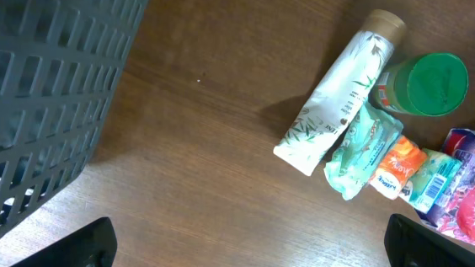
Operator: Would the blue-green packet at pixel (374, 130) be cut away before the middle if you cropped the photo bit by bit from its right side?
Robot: yes
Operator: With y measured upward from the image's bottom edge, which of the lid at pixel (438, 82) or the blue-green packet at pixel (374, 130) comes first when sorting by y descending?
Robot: the lid
